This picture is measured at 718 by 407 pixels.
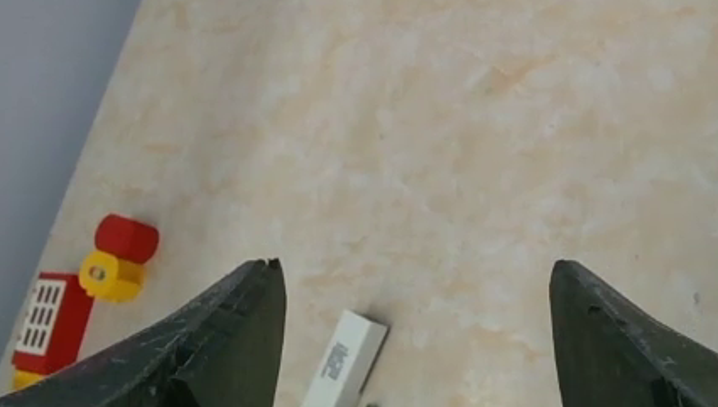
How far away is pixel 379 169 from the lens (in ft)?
1.955

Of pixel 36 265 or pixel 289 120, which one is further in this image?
pixel 36 265

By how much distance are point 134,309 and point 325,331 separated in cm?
24.9

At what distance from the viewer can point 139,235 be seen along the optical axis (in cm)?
73.3

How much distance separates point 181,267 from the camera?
71.3 cm

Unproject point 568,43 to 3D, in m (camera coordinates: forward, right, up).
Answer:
(0.522, 0.155, 0.118)

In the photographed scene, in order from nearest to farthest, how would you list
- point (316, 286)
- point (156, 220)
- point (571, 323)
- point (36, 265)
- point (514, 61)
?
point (571, 323), point (514, 61), point (316, 286), point (156, 220), point (36, 265)

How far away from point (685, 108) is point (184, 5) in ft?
2.017

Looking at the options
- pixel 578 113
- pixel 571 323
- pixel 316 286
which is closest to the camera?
pixel 571 323

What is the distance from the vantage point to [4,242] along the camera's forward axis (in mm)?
910

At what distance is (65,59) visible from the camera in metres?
0.943

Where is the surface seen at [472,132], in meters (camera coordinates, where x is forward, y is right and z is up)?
(0.551, 0.087, 0.054)

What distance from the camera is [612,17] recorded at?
504 mm

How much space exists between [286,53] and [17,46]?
14.99 inches

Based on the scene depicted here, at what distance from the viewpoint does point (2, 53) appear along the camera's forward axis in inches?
35.00

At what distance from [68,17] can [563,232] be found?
727mm

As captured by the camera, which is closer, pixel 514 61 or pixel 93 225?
pixel 514 61

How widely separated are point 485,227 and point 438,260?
0.044 meters

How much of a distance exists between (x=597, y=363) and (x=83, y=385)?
0.226 ft

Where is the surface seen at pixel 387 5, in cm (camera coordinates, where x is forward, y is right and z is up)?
(65.5, 2.7, 17.9)

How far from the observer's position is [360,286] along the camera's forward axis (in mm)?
571

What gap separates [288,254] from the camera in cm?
63.1
